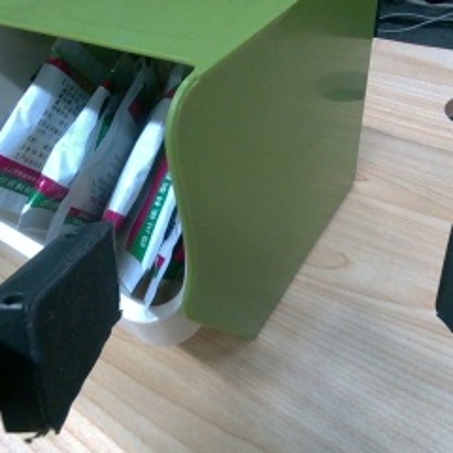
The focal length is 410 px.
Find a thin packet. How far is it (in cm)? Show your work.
Position in the image: (74, 146)
Endpoints: (62, 136), (90, 152)
Apparent size = √((90 − 62)² + (152 − 136)²) = 32 px
Physical size ≈ 1.3 cm
Depth = focal length × physical size ÷ apparent size = 410 × 1.3 ÷ 32 = 16.7 cm
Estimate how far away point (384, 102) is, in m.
0.303
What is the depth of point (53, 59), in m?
0.173
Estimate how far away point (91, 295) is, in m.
0.079
